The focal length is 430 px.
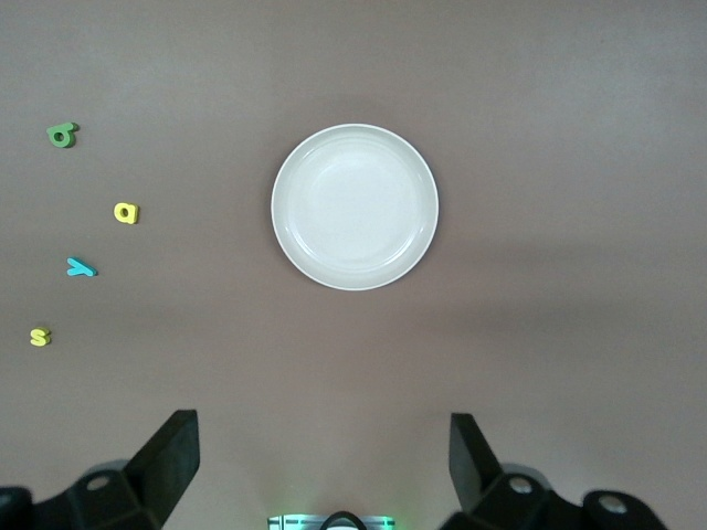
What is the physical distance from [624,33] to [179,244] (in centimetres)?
58.3

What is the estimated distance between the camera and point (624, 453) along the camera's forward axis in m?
0.627

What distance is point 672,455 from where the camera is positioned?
24.71 inches

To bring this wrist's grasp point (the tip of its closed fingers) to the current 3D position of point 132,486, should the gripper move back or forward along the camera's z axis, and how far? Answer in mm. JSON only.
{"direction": "back", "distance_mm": 52}

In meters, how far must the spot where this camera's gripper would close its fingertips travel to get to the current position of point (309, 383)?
0.448

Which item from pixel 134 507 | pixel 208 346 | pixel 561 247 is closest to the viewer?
pixel 134 507

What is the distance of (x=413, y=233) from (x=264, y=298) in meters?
0.211

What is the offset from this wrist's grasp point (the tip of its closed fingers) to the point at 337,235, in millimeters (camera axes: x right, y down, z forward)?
(-13, -98, 370)

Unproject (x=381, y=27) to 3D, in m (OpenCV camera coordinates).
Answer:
(0.028, -0.269, 0.476)

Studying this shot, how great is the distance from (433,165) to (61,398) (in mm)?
605

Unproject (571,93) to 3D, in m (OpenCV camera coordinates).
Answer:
(0.252, -0.203, 0.496)

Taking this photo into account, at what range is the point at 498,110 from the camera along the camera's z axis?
0.501 meters

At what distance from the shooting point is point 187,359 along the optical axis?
0.586m

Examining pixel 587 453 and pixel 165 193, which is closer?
pixel 165 193

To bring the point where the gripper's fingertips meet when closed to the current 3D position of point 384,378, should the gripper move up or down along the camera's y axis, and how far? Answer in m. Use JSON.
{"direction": "down", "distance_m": 0.095}

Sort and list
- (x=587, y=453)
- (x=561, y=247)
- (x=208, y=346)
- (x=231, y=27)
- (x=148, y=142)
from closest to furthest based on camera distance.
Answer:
1. (x=231, y=27)
2. (x=148, y=142)
3. (x=561, y=247)
4. (x=208, y=346)
5. (x=587, y=453)

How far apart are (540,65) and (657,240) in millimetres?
269

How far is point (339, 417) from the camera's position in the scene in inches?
24.07

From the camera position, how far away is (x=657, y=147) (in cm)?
51.3

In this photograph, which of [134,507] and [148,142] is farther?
[148,142]

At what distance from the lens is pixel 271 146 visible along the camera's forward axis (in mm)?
511

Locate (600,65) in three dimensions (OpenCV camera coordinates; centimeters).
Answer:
(28.1, -23.2, 48.8)

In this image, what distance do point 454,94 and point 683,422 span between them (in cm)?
56.9

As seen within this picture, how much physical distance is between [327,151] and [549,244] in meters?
0.303

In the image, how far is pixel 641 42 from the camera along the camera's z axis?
482 millimetres

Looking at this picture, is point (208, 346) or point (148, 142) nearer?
point (148, 142)

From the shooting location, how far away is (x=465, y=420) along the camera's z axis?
0.138 m
